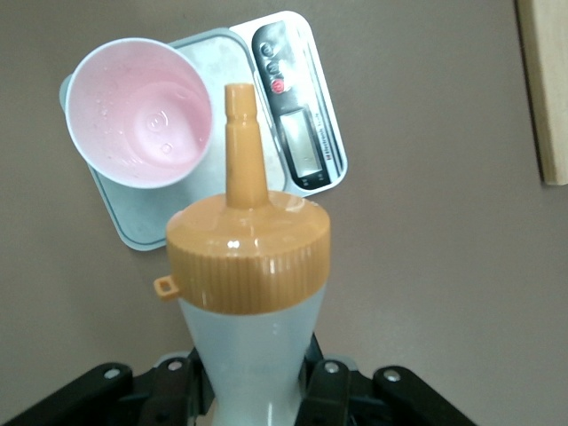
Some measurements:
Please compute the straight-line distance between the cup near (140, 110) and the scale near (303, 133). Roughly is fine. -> 13 cm
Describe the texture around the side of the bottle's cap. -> The side of the cap has fine vertical ridges running around it.
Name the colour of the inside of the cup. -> The inside of the cup is pink.
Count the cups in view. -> There is one cup in view.
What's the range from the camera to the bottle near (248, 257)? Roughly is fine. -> 9 cm
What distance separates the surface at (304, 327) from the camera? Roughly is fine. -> 11 cm
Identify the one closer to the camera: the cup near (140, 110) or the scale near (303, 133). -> The cup
